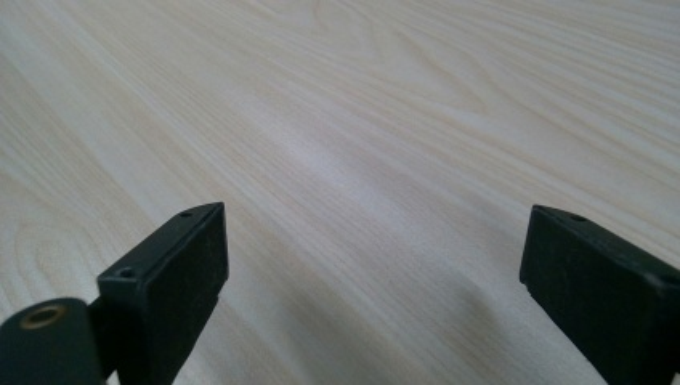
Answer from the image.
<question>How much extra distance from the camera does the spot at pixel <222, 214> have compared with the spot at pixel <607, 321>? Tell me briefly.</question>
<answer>That's about 22 mm.</answer>
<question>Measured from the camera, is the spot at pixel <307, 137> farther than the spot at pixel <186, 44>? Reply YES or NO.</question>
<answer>NO</answer>
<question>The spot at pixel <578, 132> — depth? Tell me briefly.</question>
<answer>Maybe 148 mm.</answer>
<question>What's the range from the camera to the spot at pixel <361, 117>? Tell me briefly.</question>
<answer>It's roughly 157 mm from the lens.</answer>
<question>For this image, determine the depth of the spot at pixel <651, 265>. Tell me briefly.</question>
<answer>About 62 mm from the camera.</answer>
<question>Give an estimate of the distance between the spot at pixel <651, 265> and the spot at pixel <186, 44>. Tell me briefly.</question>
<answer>It's about 210 mm.</answer>
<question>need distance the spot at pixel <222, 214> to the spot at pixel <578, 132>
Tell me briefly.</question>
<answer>Approximately 148 mm.</answer>
